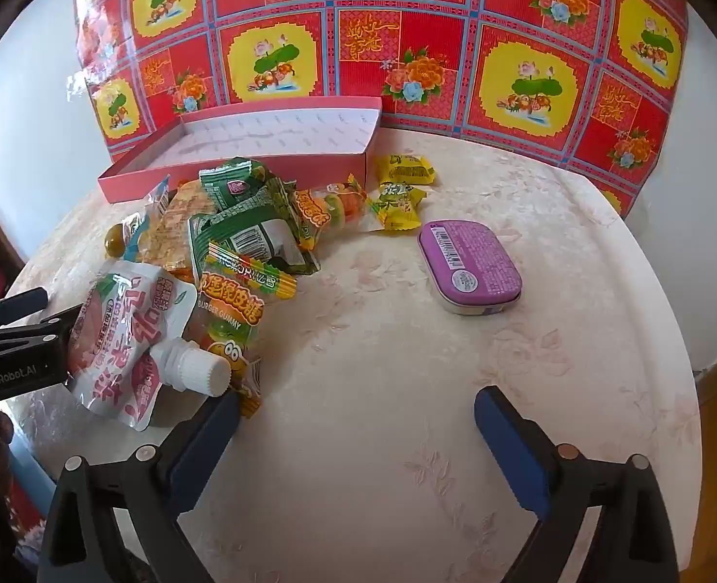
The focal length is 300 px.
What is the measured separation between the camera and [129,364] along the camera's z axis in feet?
0.29

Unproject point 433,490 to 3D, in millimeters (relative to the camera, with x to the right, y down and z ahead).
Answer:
(27, 72, 88)

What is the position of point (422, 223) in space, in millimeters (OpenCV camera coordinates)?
(41, -44, 186)

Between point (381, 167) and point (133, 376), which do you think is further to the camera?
point (381, 167)

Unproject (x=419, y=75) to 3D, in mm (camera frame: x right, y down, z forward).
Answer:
(66, -236, 256)

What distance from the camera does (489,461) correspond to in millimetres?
94

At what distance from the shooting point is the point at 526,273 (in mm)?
157

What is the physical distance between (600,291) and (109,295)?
27.4 cm

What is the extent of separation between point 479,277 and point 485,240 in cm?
3.1

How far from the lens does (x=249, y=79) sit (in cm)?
28.0

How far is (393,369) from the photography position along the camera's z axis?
0.12m

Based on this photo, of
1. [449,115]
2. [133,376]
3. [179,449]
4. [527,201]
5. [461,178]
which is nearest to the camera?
[179,449]

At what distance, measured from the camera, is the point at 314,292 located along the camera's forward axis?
14.7 centimetres

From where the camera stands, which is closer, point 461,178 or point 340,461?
point 340,461

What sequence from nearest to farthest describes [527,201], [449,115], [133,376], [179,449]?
[179,449]
[133,376]
[527,201]
[449,115]

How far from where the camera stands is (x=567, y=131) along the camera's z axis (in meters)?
0.25

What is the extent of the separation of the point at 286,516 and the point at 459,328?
11.0 centimetres

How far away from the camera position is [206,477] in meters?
0.07

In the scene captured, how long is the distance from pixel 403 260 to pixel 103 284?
0.16 m

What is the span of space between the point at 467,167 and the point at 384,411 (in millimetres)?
227

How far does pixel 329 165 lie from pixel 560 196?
20.7 cm

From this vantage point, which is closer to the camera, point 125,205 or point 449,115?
point 125,205

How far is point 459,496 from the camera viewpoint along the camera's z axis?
0.282 feet
